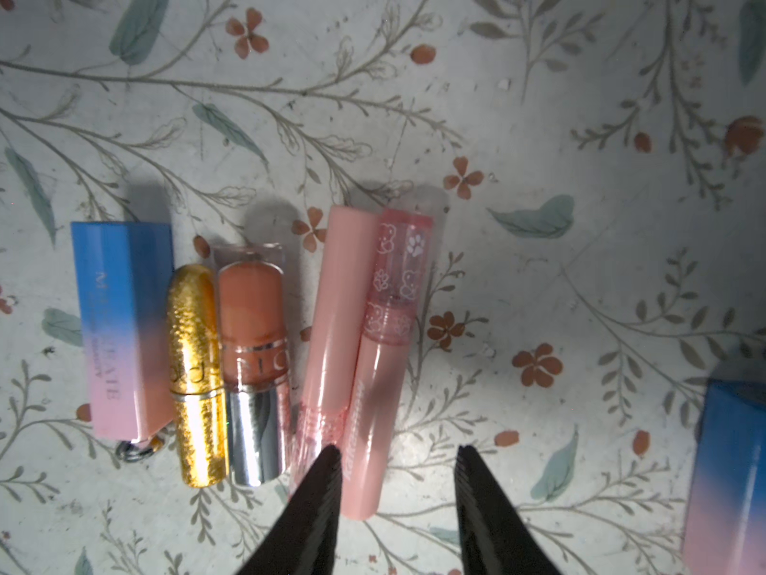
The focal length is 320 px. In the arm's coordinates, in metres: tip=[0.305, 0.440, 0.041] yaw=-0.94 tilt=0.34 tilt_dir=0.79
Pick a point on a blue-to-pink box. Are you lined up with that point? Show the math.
Blue-to-pink box: at (120, 323)
Where the gripper would land: (410, 415)
Gap right in the image ≈ -0.093 m
Gap up in the image ≈ 0.036 m
Image right, in the arm's axes = (cos(yaw), sin(yaw)) = (cos(-0.94), sin(-0.94)) = (0.590, -0.808)
Image up, in the arm's axes = (-sin(yaw), cos(yaw)) = (0.808, 0.590)
Move = gap right × image right + gap up × image up = -0.093 × (0.590, -0.808) + 0.036 × (0.808, 0.590) = (-0.026, 0.096) m
Target = tip + move = (0.305, 0.440) + (-0.026, 0.096) = (0.279, 0.536) m
Length of the move = √((-0.026)² + 0.096²) = 0.099 m
Lined up (within 0.02 m)? 0.099 ≥ 0.02, so no
